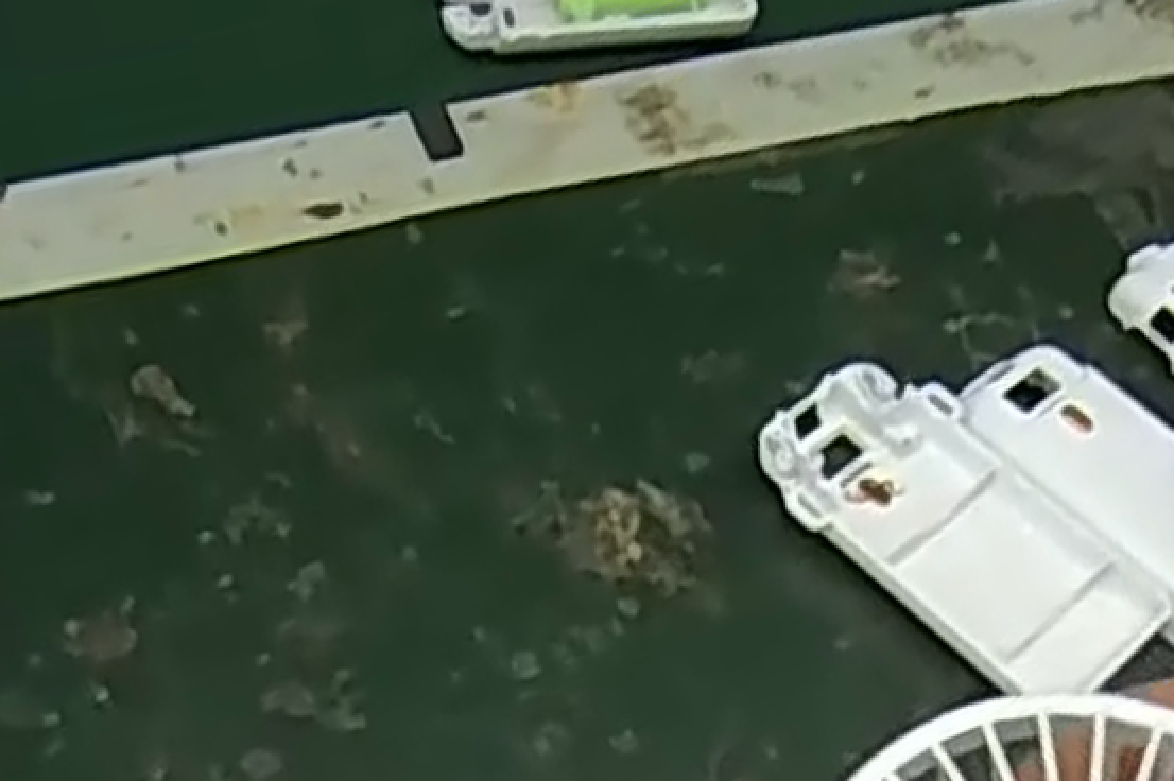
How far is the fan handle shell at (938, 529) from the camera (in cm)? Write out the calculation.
Edges: (805, 396), (1108, 681)
True size ≈ 9.5 cm
Apparent size = √((1108 − 805)² + (681 − 396)²) = 416 px
Focal length ≈ 1690 px
Distance from the camera = focal length × true size / apparent size = 1690 × 9.5 / 416 = 38.6 cm
